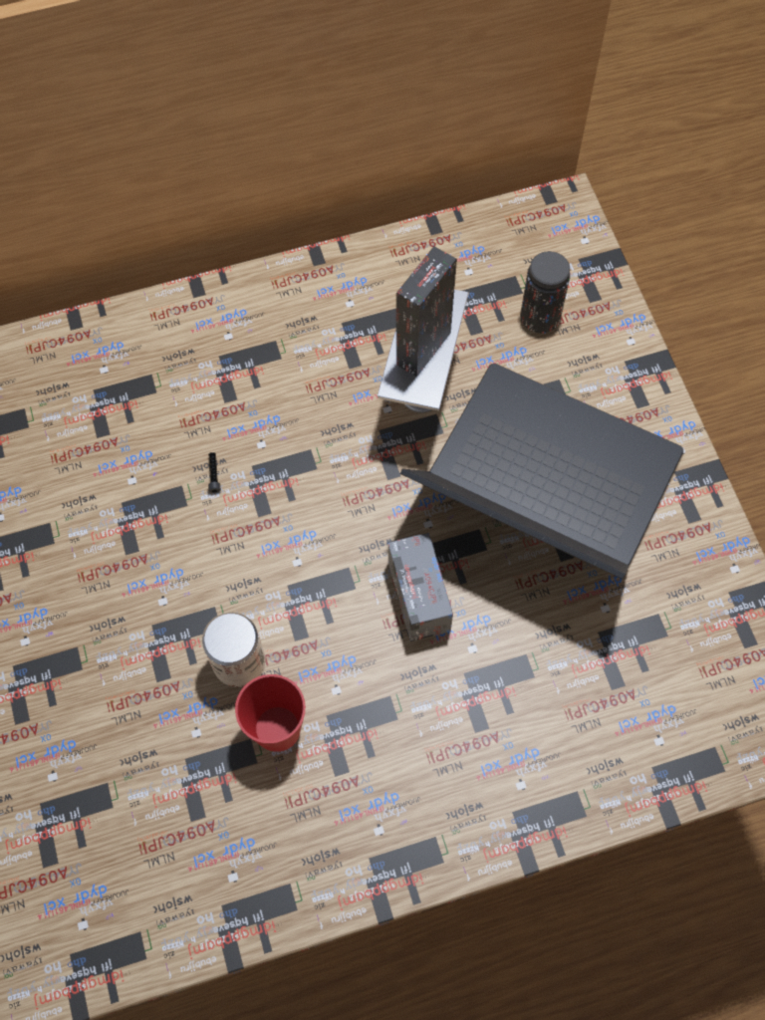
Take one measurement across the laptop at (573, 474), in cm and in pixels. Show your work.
Actual size ≈ 31.9 cm
Opposite edges: (458, 421), (654, 513)
Size in pixels = sqrt((654 - 458)^2 + (513 - 421)^2) = 217 px
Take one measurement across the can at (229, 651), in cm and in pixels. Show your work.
Actual size ≈ 7.1 cm
Opposite edges: (209, 660), (259, 638)
Size in pixels = sqrt((259 - 209)^2 + (660 - 638)^2) = 55 px
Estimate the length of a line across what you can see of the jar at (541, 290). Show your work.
Actual size ≈ 6.1 cm
Opposite edges: (525, 287), (565, 296)
Size in pixels = sqrt((565 - 525)^2 + (296 - 287)^2) = 41 px
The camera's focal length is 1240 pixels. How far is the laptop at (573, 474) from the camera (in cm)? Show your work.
Depth = focal length * actual size / size in pixels = 1240 * 31.9 / 217 = 182.3 cm
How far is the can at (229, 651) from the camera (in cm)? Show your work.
Depth = focal length * actual size / size in pixels = 1240 * 7.1 / 55 = 160.1 cm
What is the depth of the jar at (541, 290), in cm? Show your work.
Depth = focal length * actual size / size in pixels = 1240 * 6.1 / 41 = 184.5 cm
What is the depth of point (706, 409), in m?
2.67
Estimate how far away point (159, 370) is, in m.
1.92
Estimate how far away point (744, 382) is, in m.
2.69
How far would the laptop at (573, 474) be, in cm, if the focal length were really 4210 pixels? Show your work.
Depth = focal length * actual size / size in pixels = 4210 * 31.9 / 217 = 618.9 cm
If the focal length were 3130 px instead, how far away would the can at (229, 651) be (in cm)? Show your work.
Depth = focal length * actual size / size in pixels = 3130 * 7.1 / 55 = 404.1 cm
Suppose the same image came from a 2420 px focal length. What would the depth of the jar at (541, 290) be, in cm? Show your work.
Depth = focal length * actual size / size in pixels = 2420 * 6.1 / 41 = 360.0 cm
